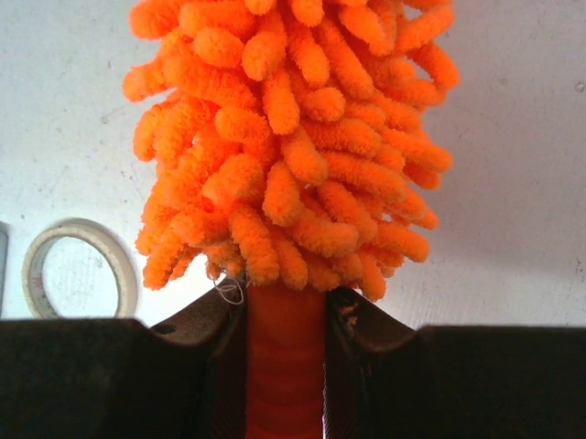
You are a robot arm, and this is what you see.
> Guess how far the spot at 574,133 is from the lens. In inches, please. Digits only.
7.1
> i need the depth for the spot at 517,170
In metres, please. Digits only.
0.189
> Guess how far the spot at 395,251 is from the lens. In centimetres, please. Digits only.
11.8
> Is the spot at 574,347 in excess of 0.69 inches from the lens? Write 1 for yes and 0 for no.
1
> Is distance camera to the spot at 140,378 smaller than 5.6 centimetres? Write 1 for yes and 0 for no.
1
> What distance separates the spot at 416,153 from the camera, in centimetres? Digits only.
10.6
